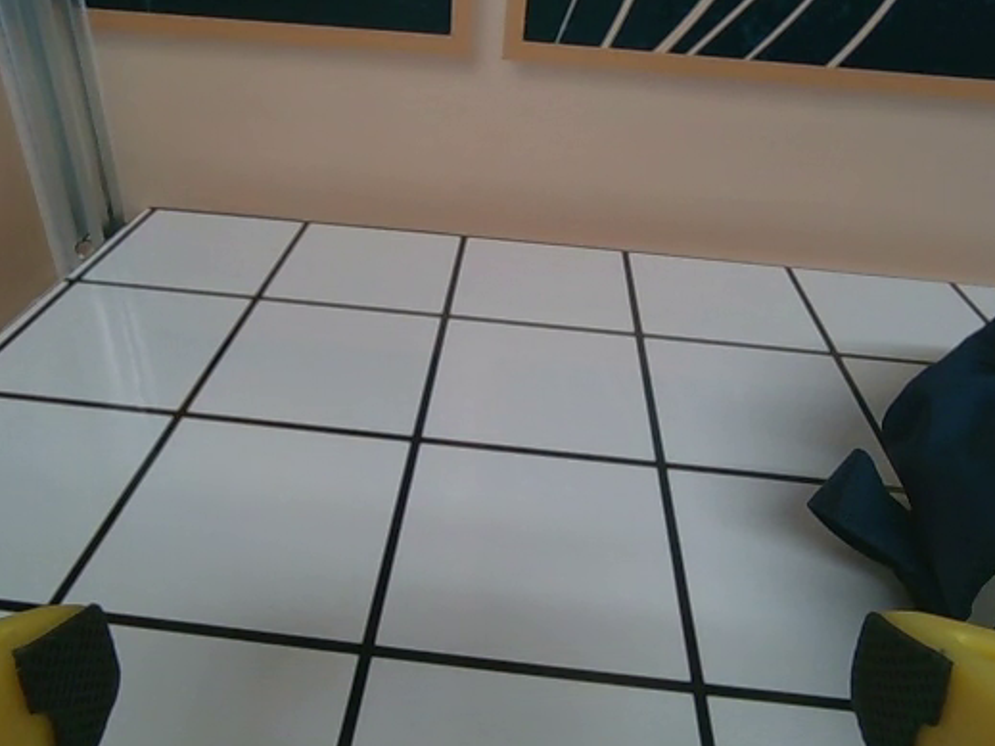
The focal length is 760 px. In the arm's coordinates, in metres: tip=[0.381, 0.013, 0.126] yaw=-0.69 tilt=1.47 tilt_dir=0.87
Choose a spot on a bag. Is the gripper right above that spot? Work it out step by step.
Bag: at (984, 440)
Spot straight below the gripper: below the picture
Error right in the picture ≈ 0.155 m
Error up in the picture ≈ 0.119 m
Picture right, in the arm's axes = (cos(yaw), sin(yaw)) = (cos(-0.69), sin(-0.69)) = (0.771, -0.637)
Picture up, in the arm's axes = (-sin(yaw), cos(yaw)) = (0.637, 0.771)
Move = error right × picture right + error up × picture up = 0.155 × (0.771, -0.637) + 0.119 × (0.637, 0.771) = (0.195, -0.007) m
New position = tip + move = (0.381, 0.013) + (0.195, -0.007) = (0.576, 0.006) m
Length of the move = √(0.195² + (-0.007)²) = 0.195 m
Lined up (within 0.02 m)? 0.195 ≥ 0.02, so no
